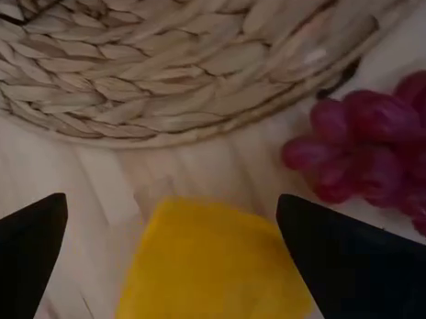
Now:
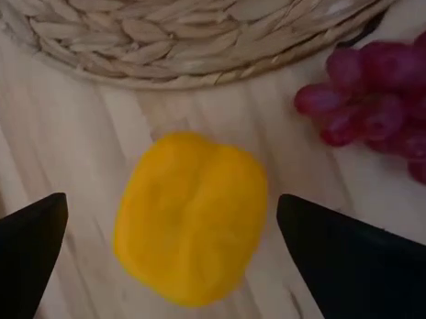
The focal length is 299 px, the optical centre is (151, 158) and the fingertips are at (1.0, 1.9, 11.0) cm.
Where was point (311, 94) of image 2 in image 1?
[299, 149]
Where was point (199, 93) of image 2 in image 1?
[181, 150]
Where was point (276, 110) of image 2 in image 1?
[264, 164]
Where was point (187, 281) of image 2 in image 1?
out of view
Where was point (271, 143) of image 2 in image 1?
[262, 199]
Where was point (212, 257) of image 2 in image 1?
out of view
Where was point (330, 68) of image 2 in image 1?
[315, 120]
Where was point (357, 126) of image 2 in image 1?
[353, 183]
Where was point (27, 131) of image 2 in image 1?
[1, 199]
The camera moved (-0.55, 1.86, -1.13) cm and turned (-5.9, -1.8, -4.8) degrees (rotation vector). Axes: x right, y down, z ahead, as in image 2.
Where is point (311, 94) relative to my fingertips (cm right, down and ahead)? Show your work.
Match in image 1: (299, 149)
Lens distortion: small
Corrected for the turn = (299, 149) rotated by (5.9, 1.8, 4.8) degrees = (313, 131)
Shift in y = 131 − 94 = 37 px
Pixels from centre = 131 − 158 = -27 px
Depth = (focal length × move down − pixels from centre × move ahead) ÷ shift = (299 × 1.86 − (-27) × (-1.13)) ÷ 37 = (556.14 − 30.51) ÷ 37 = 525.63 ÷ 37 = 14.2 cm
Right of the camera = (x − centre x) × depth ÷ focal length = (311 − 151) × 14.2 ÷ 299 = 7.6 cm
Down from the camera = (y − centre y) × depth ÷ focal length = (94 − 158) × 14.2 ÷ 299 = -3.0 cm
Offset = (right, down, depth) − fingertips = (7.6, -3.0, 14.2) − (1.0, 1.9, 11.0) = (6.6, -4.9, 3.2) cm
Between the fingers? no
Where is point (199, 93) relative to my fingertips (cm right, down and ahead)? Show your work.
Match in image 1: (181, 150)
Lens distortion: small
Corrected for the turn = (181, 150) rotated by (5.9, 1.8, 4.8) degrees = (193, 122)
Shift in y = 122 − 93 = 29 px
Pixels from centre = 122 − 158 = -36 px
Depth = (focal length × move down − pixels from centre × move ahead) ÷ shift = (299 × 1.86 − (-36) × (-1.13)) ÷ 29 = (556.14 − 40.68) ÷ 29 = 515.46 ÷ 29 = 17.8 cm
Right of the camera = (x − centre x) × depth ÷ focal length = (199 − 151) × 17.8 ÷ 299 = 2.9 cm
Down from the camera = (y − centre y) × depth ÷ focal length = (93 − 158) × 17.8 ÷ 299 = -3.9 cm
Offset = (right, down, depth) − fingertips = (2.9, -3.9, 17.8) − (1.0, 1.9, 11.0) = (1.9, -5.8, 6.8) cm
Between the fingers? no
